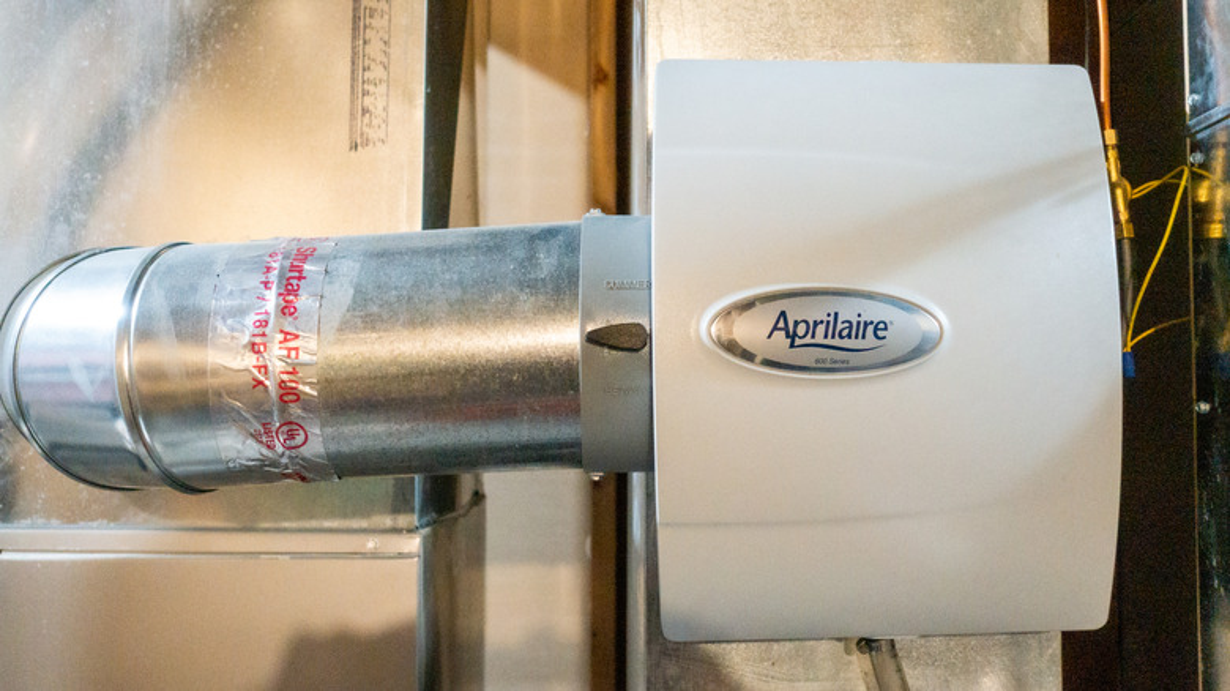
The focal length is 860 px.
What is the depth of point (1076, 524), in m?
0.60
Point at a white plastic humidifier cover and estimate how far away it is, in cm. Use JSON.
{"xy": [880, 351], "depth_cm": 56.7}
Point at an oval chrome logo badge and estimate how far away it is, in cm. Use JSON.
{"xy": [825, 332], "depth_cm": 56.7}
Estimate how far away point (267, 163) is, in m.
0.83
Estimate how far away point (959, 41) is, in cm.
80.5
